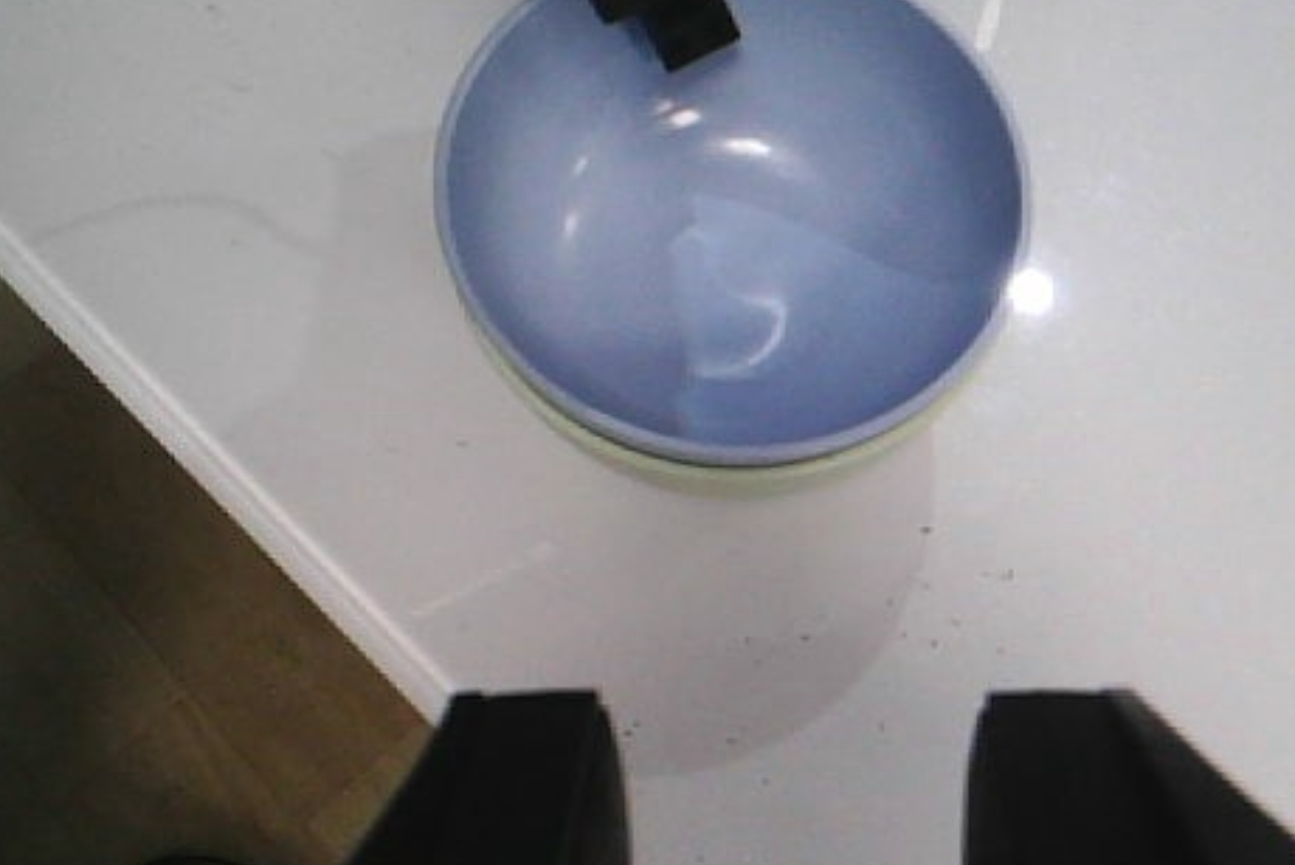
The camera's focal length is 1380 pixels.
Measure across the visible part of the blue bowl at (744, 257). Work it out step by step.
True size ~ 13.3 cm
Edge pixels: (454, 275), (1012, 138)
Apparent size = sqrt((1012 - 454)**2 + (275 - 138)**2) = 575 px
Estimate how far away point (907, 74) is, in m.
0.345
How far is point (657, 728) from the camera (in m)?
0.334
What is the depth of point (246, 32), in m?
0.420
